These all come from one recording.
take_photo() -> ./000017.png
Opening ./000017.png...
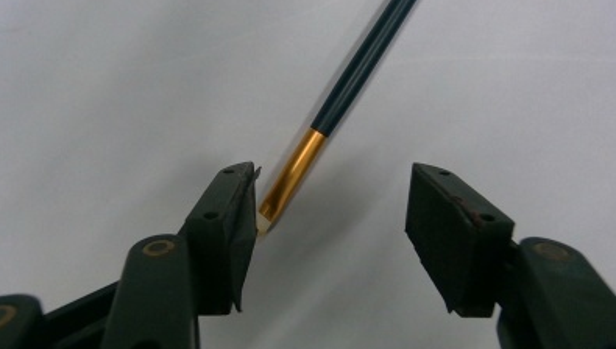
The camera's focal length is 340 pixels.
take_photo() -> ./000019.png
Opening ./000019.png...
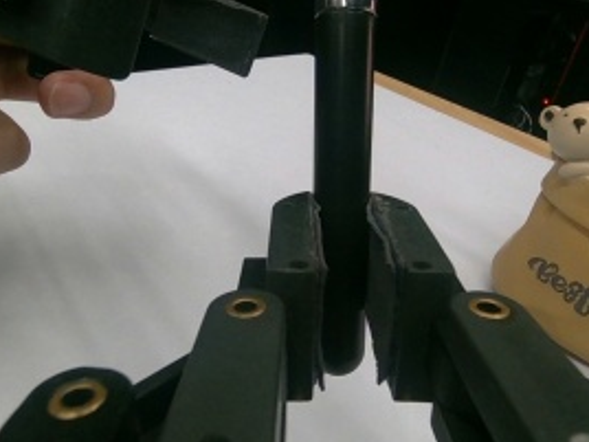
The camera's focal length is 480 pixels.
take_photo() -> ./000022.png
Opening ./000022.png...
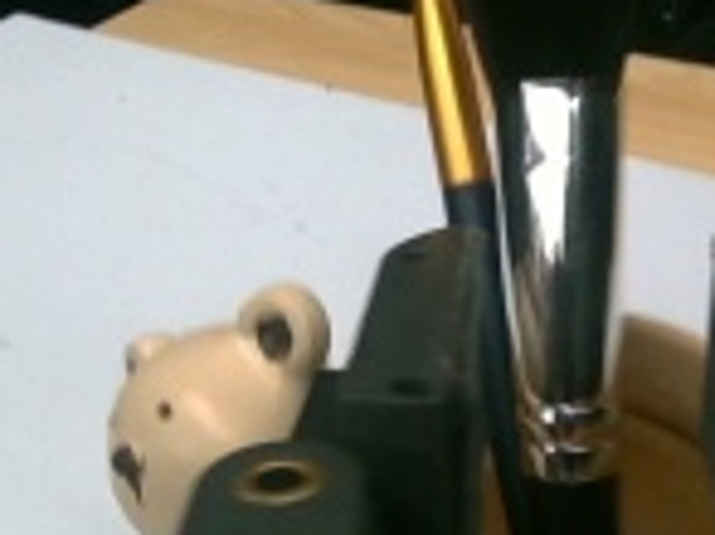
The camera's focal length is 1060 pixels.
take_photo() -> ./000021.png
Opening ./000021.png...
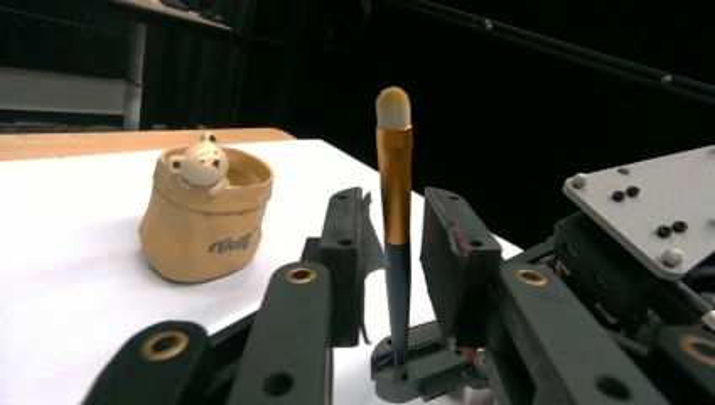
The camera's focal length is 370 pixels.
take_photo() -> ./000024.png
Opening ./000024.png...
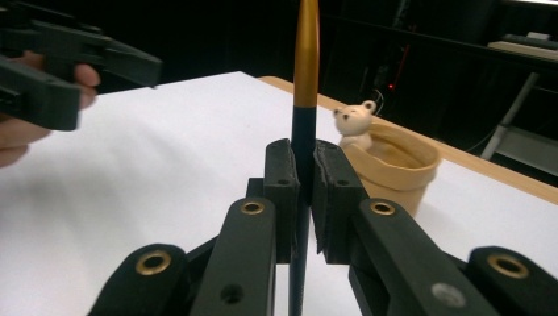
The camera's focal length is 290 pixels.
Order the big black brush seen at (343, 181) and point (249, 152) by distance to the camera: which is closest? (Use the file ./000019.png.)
The big black brush seen at (343, 181).
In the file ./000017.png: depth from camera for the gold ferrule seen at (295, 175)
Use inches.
4.7 inches.
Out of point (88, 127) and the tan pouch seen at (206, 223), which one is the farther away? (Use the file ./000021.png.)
Point (88, 127).
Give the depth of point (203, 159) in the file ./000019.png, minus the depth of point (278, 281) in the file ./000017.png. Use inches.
8.0 inches.
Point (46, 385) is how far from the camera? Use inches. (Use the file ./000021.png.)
6.8 inches.
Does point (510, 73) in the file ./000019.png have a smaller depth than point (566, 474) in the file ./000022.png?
Nope.
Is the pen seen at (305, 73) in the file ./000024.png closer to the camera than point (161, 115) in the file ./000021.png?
Yep.
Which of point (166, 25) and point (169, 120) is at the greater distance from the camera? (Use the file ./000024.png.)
Point (166, 25).
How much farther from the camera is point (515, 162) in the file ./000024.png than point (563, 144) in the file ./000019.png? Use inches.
47.8 inches.
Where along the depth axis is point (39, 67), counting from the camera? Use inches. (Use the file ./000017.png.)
4.3 inches.
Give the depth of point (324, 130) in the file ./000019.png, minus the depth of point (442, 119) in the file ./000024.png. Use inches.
-56.3 inches.
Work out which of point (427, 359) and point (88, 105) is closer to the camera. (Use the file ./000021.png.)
Point (427, 359).
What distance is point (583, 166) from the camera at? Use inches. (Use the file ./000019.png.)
7.3 inches.
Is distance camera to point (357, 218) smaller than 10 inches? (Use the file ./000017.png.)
Yep.
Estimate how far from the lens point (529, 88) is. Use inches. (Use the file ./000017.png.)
4.9 inches.
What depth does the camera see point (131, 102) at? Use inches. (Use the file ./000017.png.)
4.5 inches.
